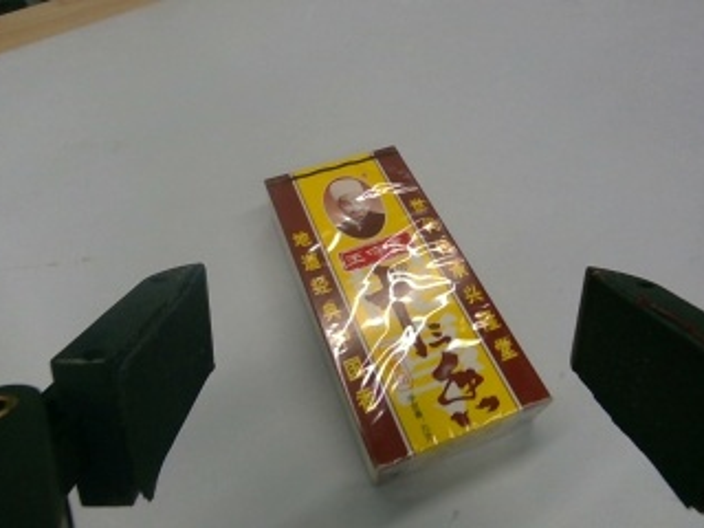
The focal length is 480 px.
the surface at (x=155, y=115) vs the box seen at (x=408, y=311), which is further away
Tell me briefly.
I'd go with the surface at (x=155, y=115).
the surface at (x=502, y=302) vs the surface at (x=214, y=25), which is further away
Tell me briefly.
I'd go with the surface at (x=214, y=25).
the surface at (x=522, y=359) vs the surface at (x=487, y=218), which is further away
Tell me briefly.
I'd go with the surface at (x=487, y=218).
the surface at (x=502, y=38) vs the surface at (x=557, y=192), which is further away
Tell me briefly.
I'd go with the surface at (x=502, y=38).
